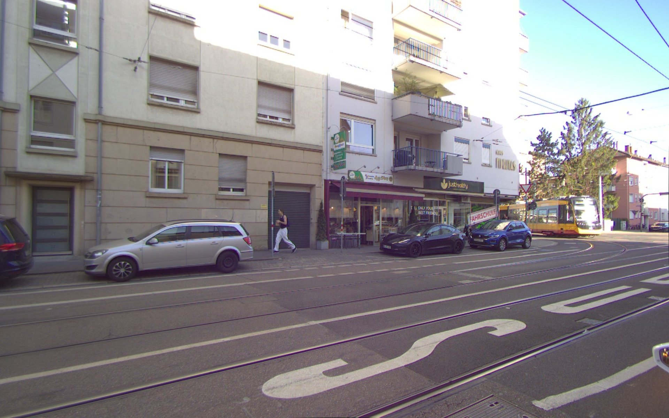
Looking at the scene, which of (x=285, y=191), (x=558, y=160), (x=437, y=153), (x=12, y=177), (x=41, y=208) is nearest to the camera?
(x=12, y=177)

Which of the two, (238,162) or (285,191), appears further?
(285,191)

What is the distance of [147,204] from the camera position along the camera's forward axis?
12.5 meters

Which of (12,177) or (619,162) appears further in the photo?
(619,162)

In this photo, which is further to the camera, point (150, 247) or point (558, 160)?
point (558, 160)

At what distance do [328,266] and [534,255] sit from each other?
8.29 m

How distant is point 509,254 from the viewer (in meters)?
14.0

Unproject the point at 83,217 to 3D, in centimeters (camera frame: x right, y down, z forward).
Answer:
(-848, 18, 1148)

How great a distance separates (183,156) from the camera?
13.2 metres

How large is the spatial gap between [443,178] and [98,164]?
58.8 ft

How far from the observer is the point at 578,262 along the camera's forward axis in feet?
37.1

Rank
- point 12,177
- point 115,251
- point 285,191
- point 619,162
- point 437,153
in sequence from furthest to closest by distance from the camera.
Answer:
point 619,162 > point 437,153 > point 285,191 > point 12,177 > point 115,251

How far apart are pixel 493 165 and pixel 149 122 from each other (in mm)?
21732

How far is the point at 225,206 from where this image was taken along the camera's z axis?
46.3 feet

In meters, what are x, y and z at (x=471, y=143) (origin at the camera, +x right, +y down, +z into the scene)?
(9.16, -4.46, 23.32)

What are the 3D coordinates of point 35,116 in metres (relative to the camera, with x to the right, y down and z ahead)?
(-11.70, -3.53, 13.30)

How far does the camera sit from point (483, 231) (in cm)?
1792

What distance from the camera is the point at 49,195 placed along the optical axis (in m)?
11.4

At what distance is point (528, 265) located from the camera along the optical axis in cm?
1055

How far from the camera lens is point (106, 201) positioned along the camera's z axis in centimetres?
1184

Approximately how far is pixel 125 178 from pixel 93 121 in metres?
2.08

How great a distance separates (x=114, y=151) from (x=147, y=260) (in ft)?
16.8

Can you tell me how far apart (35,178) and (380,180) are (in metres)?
14.3
